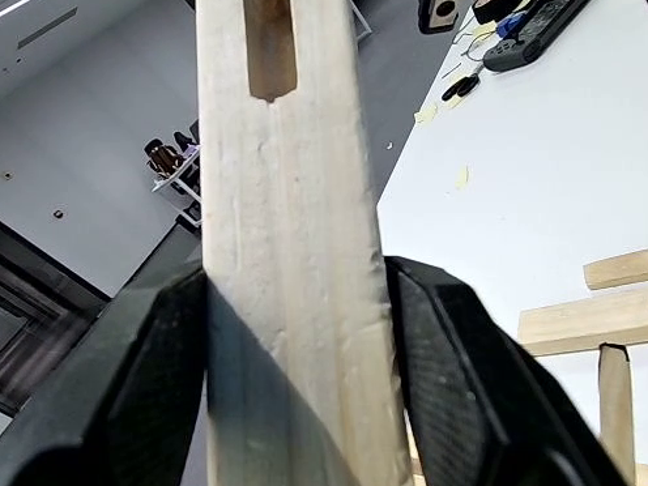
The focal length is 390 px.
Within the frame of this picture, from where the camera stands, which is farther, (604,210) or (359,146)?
(604,210)

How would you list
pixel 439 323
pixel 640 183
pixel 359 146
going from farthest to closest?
pixel 640 183 → pixel 359 146 → pixel 439 323

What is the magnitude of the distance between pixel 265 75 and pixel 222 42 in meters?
0.01

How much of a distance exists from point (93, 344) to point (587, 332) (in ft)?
1.20

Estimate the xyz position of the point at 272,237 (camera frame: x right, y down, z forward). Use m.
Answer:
(-0.011, -0.001, 0.087)

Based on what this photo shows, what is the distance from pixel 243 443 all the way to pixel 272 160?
61 millimetres

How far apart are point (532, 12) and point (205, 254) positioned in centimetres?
101.1

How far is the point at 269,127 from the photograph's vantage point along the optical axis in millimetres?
95

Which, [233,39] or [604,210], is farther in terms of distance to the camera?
[604,210]

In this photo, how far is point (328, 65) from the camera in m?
0.10

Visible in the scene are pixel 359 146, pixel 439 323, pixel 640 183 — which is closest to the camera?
pixel 439 323

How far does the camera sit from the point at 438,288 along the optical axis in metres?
0.07

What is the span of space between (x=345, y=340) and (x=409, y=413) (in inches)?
0.78

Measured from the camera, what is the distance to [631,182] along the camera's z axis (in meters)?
0.41

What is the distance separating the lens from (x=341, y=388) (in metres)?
0.08

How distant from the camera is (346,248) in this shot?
84 millimetres

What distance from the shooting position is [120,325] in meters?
0.06

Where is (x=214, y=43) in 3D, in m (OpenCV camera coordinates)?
(-0.028, -0.050, 0.103)

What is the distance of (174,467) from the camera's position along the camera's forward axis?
0.07 meters

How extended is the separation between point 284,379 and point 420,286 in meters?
0.03

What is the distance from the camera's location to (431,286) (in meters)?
0.07

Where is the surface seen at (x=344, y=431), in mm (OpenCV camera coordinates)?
(4, 36, 74)

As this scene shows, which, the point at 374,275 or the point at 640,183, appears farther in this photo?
the point at 640,183
